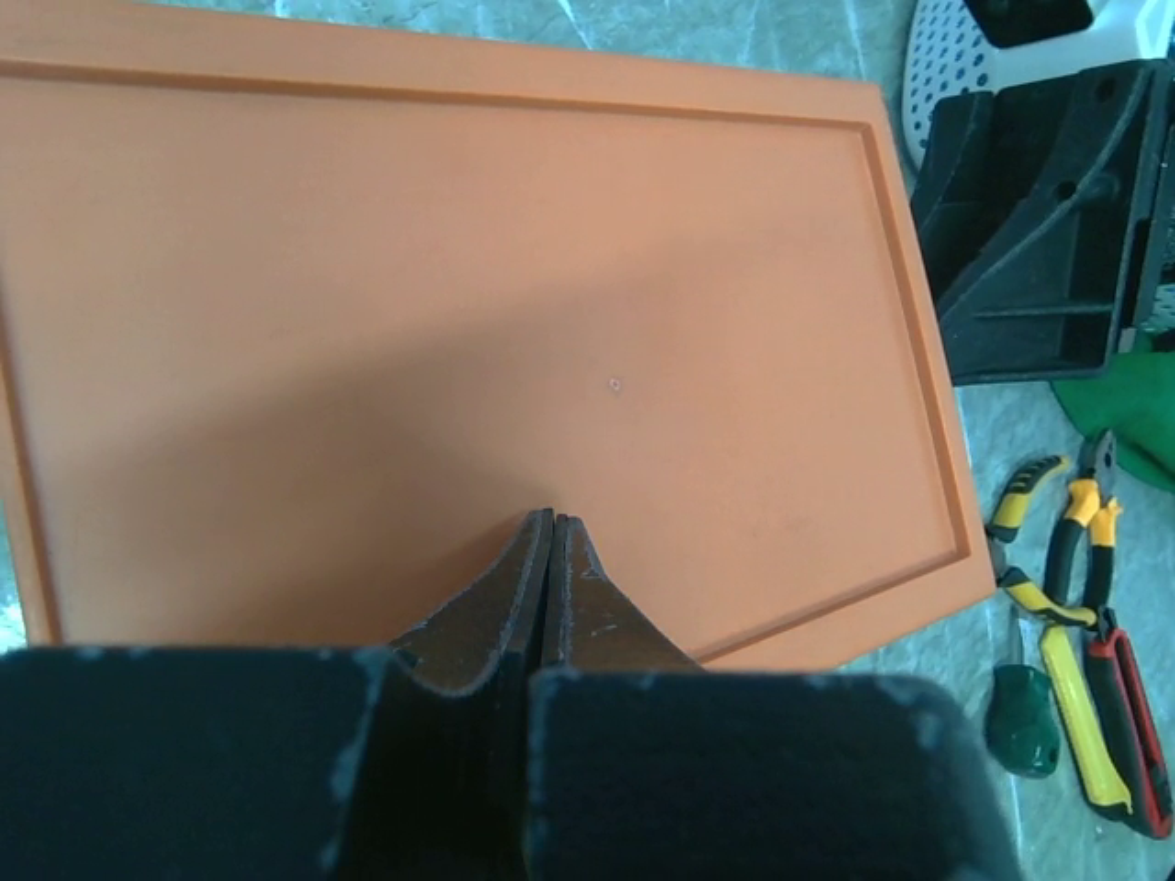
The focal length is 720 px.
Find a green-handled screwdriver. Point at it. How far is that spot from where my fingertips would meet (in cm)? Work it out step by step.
Where the fingertips would meet: pixel (556, 530), depth ≈ 14.9 cm
Green-handled screwdriver: pixel (1021, 733), depth ≈ 40.4 cm
Ahead = object depth - fingertip depth = 40.4 - 14.9 = 25.5 cm
Right of the fingertips ≈ 25.4 cm
Down from the fingertips ≈ 14.6 cm
Distance = √(ahead² + right² + down²) = √(25.5² + 25.4² + 14.6²) = 38.8 cm
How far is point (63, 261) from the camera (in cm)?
11.9
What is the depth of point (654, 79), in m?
0.18
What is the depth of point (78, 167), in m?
0.12
